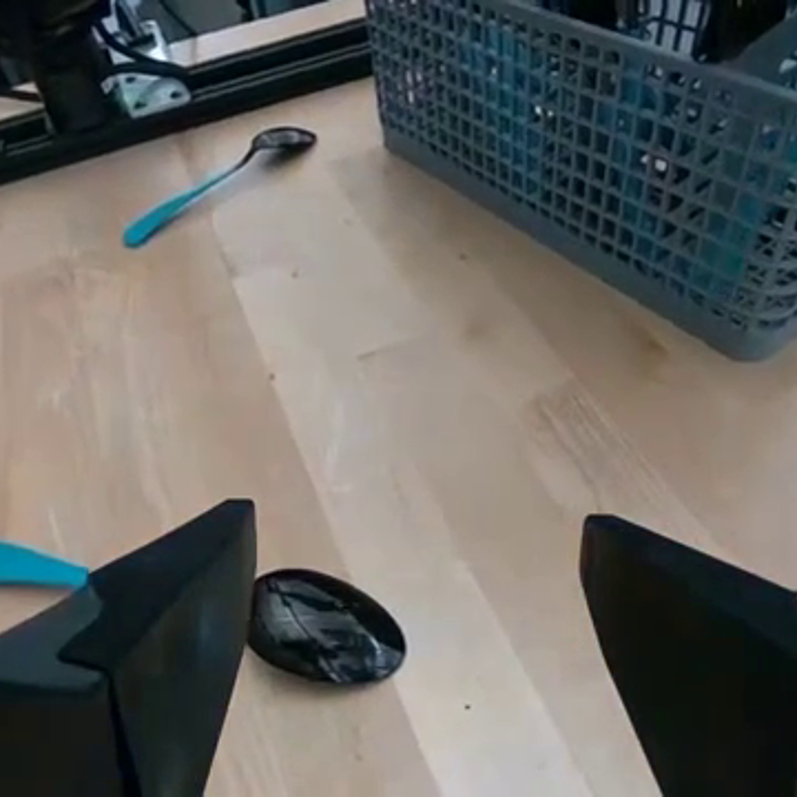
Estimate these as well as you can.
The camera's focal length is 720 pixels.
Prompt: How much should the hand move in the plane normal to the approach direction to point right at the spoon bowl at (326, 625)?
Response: The gripper should go 0.9 inches to the left and 4.6 inches down.

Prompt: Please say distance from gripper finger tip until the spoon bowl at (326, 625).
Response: Distance is 6.9 inches.

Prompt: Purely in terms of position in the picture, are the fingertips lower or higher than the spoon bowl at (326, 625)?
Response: The fingertips are higher in the picture.

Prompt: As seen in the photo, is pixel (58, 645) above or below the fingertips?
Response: In the photo, pixel (58, 645) is below the fingertips.

